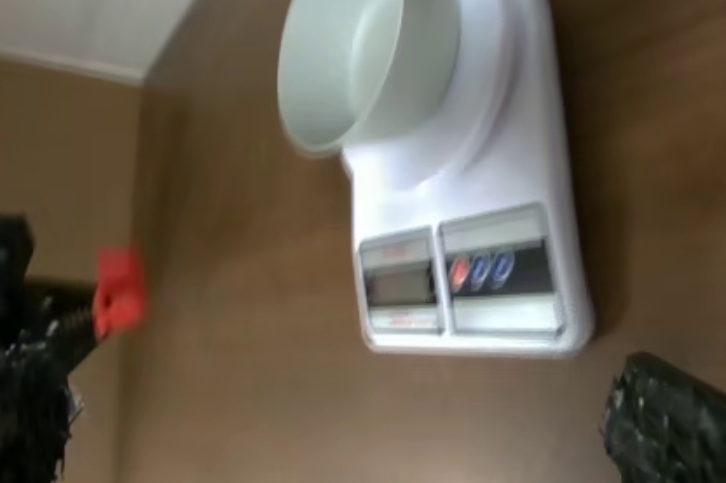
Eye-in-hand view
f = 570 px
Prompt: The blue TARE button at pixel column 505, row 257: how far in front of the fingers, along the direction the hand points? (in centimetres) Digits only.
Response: 14.8

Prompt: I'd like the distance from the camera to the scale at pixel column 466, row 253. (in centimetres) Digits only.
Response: 28.0

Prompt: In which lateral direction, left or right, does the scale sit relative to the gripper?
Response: right

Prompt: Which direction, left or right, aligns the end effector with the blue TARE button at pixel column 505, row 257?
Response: right

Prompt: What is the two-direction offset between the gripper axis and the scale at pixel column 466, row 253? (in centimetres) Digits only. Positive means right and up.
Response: [5.8, -8.3]

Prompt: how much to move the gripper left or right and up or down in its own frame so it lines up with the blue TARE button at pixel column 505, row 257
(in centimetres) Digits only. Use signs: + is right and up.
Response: [7.1, -7.4]

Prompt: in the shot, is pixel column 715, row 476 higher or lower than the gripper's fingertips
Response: lower

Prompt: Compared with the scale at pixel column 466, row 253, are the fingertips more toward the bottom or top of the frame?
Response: bottom

